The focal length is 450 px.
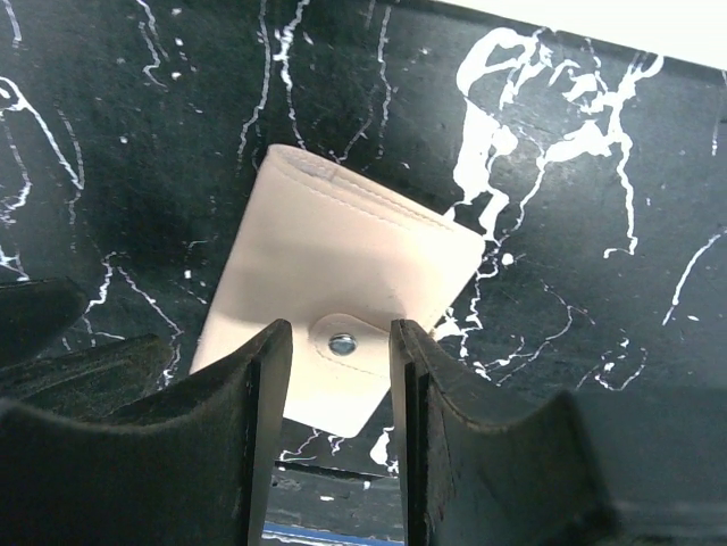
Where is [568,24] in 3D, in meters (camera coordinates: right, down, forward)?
(0.055, -0.068, 0.119)

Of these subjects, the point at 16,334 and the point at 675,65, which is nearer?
the point at 675,65

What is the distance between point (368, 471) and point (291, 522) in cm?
8.0

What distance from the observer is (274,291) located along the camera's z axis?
15.6cm

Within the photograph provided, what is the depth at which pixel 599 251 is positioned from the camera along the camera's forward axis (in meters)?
0.16

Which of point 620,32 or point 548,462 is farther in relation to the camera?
point 620,32

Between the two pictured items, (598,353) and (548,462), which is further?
(598,353)

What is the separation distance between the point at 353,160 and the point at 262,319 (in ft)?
0.21

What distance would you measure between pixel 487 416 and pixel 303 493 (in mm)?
227

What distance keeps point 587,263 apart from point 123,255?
0.565ft

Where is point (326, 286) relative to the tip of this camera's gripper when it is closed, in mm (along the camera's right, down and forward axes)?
(-5, -14, 3)

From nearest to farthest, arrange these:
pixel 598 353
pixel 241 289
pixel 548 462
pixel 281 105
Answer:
1. pixel 548 462
2. pixel 281 105
3. pixel 241 289
4. pixel 598 353

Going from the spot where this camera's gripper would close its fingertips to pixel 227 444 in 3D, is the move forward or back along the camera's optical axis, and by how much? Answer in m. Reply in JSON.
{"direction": "back", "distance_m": 0.072}

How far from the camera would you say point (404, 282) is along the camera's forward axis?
0.493 feet

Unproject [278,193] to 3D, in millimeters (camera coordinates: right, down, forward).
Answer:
(-26, -25, 137)

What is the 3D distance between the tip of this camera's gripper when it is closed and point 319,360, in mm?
24

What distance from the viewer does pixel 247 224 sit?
0.14m

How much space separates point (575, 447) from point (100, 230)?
17.3 centimetres

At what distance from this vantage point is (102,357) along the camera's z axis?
0.386 ft

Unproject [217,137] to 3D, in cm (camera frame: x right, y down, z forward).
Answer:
(-4.7, -4.4, 14.1)

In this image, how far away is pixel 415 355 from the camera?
4.24 inches

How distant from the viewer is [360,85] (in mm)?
131

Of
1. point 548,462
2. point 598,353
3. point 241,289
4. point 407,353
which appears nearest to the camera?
point 548,462

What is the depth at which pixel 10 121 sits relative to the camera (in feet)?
0.47

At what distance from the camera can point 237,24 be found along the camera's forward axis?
4.84 inches

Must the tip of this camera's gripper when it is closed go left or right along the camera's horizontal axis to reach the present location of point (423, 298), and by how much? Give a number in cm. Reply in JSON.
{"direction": "right", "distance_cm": 2.8}
